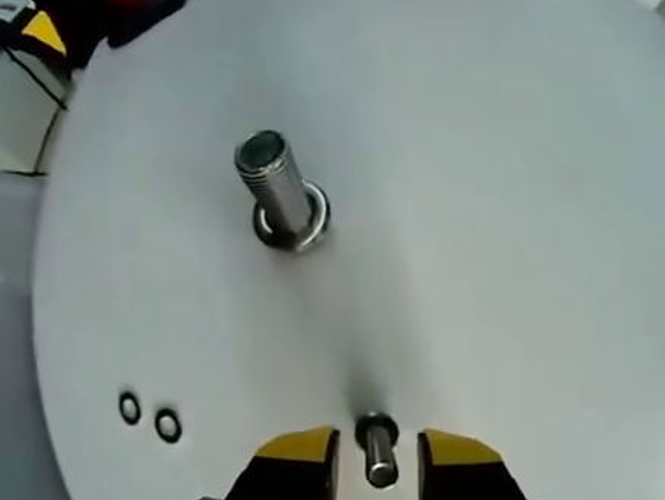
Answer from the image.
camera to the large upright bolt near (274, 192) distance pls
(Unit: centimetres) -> 11.2 cm
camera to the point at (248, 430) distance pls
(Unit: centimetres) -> 13.4 cm
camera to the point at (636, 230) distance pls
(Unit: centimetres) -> 14.3 cm
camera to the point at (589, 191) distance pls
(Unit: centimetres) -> 15.5 cm
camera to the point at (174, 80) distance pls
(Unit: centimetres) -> 22.5 cm
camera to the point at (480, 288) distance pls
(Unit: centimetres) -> 14.4 cm
